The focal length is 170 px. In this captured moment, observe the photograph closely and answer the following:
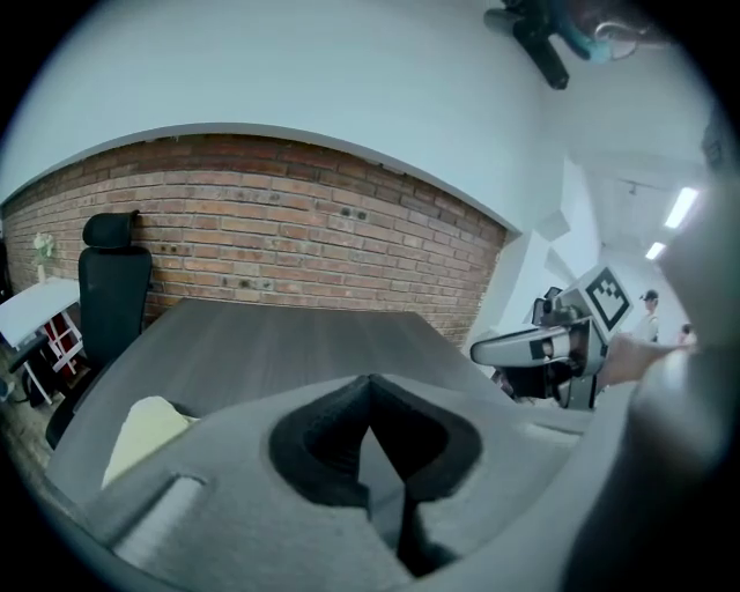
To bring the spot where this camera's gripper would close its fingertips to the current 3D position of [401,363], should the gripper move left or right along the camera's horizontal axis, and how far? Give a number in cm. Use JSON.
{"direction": "right", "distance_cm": 9.8}

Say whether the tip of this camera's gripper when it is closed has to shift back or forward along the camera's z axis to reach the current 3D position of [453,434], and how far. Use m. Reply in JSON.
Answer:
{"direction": "back", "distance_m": 0.061}

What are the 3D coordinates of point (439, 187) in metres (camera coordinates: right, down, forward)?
(0.328, -0.486, 0.723)

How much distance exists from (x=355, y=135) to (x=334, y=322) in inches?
27.85

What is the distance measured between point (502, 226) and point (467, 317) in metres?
0.715

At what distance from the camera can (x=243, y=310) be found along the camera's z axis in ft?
2.029

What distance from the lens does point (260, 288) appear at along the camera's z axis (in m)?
0.680

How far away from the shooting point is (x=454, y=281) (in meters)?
1.034

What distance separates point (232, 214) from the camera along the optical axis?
54.3cm

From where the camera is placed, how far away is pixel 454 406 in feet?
0.207

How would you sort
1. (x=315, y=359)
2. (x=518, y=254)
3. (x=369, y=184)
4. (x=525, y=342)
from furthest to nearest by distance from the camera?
1. (x=518, y=254)
2. (x=369, y=184)
3. (x=315, y=359)
4. (x=525, y=342)

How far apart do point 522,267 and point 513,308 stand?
31.2 centimetres

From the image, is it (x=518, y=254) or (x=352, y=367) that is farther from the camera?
(x=518, y=254)

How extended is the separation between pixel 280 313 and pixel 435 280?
821 mm

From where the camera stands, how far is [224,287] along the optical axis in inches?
24.48

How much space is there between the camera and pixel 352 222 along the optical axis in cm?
71.4

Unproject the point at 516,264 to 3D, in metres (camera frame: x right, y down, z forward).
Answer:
(1.011, -0.185, 0.998)

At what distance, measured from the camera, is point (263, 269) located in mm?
660

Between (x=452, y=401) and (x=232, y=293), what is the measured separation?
2.801ft

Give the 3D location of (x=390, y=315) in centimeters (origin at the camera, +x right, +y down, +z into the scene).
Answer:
(10.5, 12.8, 90.9)

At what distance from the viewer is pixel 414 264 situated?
0.890m

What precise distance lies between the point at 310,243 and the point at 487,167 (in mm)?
942

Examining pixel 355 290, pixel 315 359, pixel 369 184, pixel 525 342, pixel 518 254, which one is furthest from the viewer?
pixel 518 254

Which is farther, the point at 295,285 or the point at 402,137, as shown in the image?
the point at 295,285

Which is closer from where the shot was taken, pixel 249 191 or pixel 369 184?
pixel 249 191

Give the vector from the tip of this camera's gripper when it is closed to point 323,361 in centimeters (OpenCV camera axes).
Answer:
(-14.9, 15.8, 38.3)

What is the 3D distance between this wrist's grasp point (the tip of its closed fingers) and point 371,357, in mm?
481
